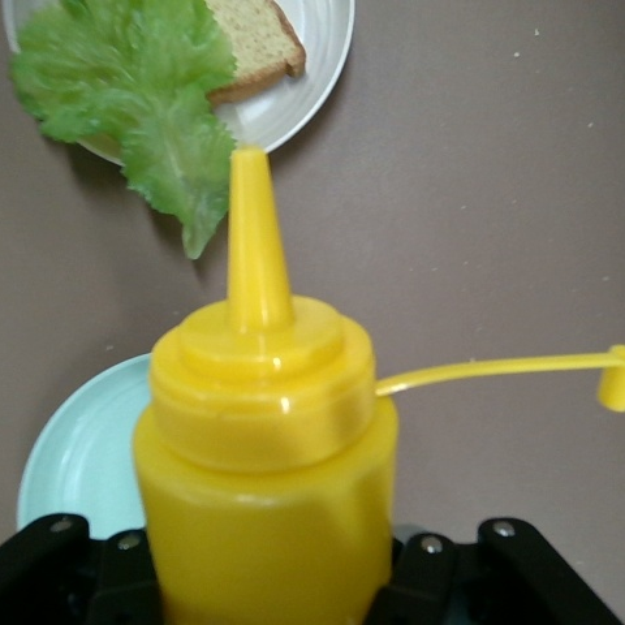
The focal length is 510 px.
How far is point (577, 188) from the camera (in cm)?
31.9
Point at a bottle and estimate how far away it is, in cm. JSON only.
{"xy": [262, 443], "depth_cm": 7.2}
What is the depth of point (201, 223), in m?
0.283
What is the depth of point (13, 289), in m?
0.313
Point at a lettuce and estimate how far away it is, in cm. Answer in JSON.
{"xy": [129, 78], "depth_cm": 27.0}
